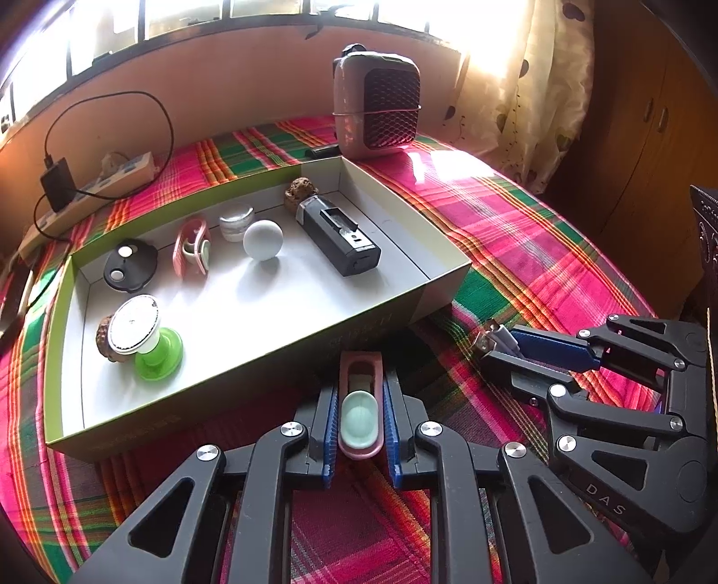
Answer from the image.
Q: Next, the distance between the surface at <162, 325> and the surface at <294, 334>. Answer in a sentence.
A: The surface at <162, 325> and the surface at <294, 334> sit about 8.3 cm from each other.
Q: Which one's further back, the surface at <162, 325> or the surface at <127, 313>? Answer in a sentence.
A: Checking the surface at <162, 325> against the surface at <127, 313>, the farther from the camera turns out to be the surface at <162, 325>.
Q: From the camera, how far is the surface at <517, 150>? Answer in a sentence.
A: The distance between the camera and the surface at <517, 150> comes out to 56.7 cm.
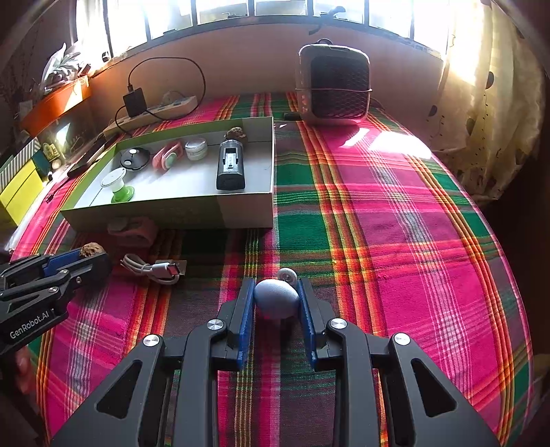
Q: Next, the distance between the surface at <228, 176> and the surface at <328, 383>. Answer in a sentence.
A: The surface at <228, 176> and the surface at <328, 383> sit about 17.4 cm from each other.
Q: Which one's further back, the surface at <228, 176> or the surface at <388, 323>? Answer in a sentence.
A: Checking the surface at <228, 176> against the surface at <388, 323>, the farther from the camera turns out to be the surface at <228, 176>.
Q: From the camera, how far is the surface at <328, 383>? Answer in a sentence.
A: The distance between the camera and the surface at <328, 383> comes out to 9.2 cm.
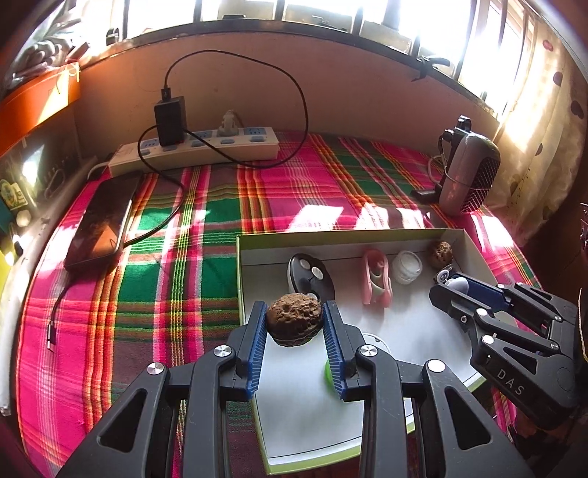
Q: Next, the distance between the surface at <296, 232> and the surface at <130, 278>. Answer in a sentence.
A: The surface at <296, 232> and the surface at <130, 278> sit about 14.5 cm from each other.
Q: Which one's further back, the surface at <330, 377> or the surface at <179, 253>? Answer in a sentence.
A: Checking the surface at <330, 377> against the surface at <179, 253>, the farther from the camera turns out to be the surface at <179, 253>.
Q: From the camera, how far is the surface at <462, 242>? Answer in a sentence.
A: The distance between the camera and the surface at <462, 242> comes out to 20.6 cm.
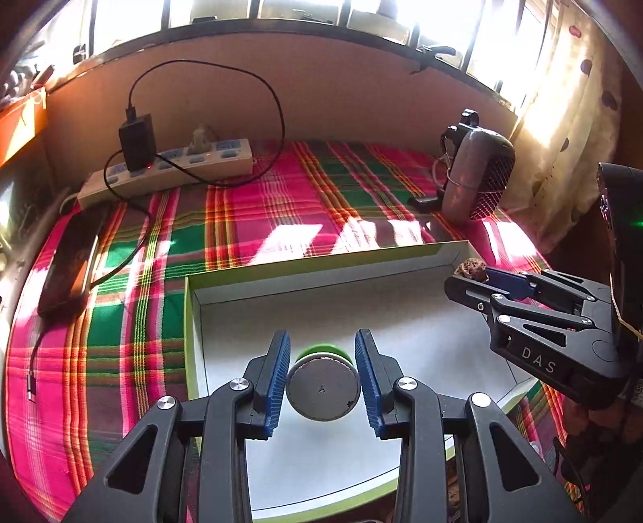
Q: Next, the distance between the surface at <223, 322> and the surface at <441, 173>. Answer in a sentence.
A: The surface at <223, 322> and the surface at <441, 173> sit about 43.6 cm from each other.
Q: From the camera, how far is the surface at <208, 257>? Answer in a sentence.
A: The distance between the camera and the surface at <208, 257> comes out to 19.4 cm.
